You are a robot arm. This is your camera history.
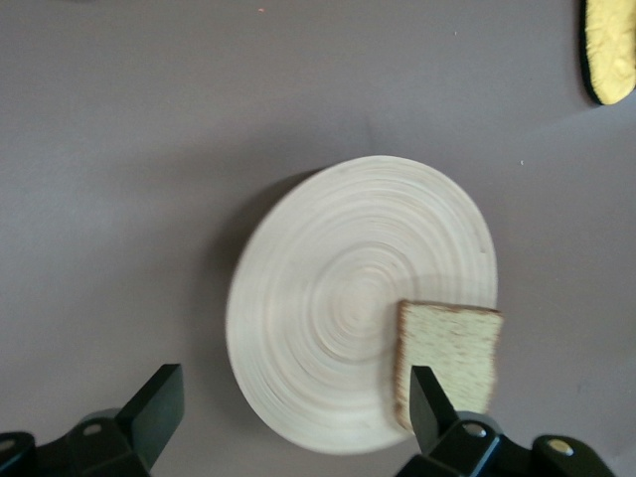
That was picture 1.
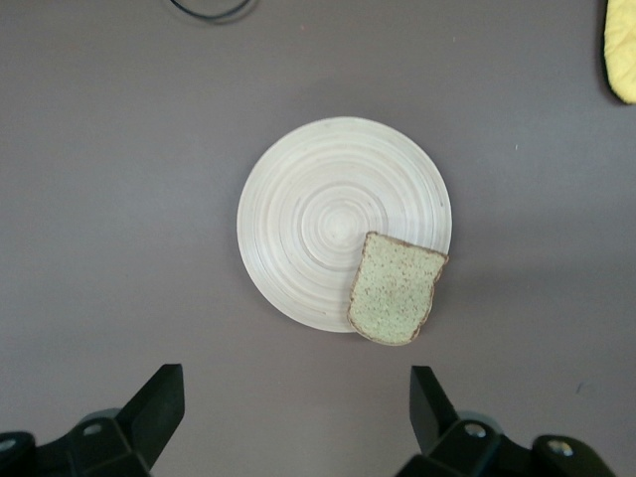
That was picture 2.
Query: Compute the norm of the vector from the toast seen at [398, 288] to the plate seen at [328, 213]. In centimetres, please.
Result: 14.8 centimetres
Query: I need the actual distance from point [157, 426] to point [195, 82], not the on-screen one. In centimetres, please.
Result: 55.4 centimetres
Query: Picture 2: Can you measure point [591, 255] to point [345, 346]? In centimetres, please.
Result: 39.3 centimetres
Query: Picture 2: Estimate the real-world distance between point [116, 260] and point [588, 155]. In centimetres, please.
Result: 72.7 centimetres
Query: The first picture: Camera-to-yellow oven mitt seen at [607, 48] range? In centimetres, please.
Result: 50.0 centimetres
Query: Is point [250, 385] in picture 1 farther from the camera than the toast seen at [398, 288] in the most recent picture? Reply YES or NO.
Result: NO
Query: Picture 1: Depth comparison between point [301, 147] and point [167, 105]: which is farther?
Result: Point [301, 147]
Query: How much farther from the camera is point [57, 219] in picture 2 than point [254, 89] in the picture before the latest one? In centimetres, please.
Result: 25.2 centimetres
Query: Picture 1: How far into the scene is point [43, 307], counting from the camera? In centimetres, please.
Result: 30.5 centimetres
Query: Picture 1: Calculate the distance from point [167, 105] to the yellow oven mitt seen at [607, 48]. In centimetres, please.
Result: 55.2 centimetres
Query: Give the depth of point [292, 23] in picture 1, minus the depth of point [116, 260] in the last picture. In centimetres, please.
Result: -24.8 centimetres
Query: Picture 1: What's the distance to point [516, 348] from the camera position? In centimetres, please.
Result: 52.9 centimetres
